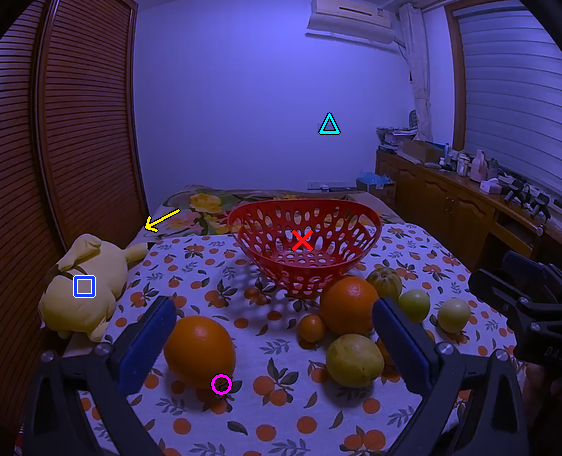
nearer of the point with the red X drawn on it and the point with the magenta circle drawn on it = The point with the magenta circle drawn on it.
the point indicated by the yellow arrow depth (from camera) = 107.4 cm.
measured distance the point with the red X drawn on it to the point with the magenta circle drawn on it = 32.9 cm.
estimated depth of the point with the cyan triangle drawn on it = 211.3 cm.
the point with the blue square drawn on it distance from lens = 44.3 cm.
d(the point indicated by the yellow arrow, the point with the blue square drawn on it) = 67.4 cm.
